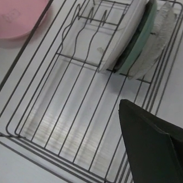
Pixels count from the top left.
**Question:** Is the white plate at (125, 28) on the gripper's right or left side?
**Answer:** right

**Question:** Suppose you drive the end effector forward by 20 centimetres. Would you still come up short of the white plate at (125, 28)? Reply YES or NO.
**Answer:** NO

